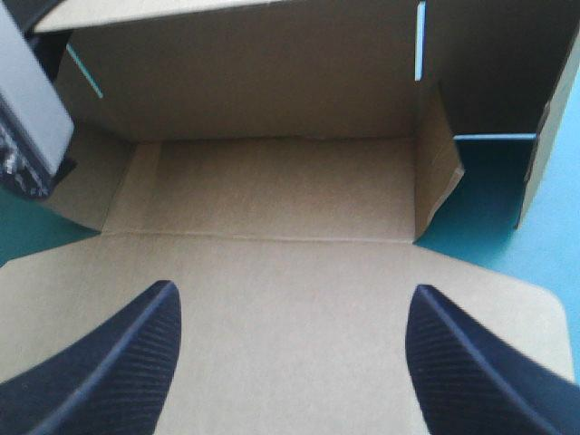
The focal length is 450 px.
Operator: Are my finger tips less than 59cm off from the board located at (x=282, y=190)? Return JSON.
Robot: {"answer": true}
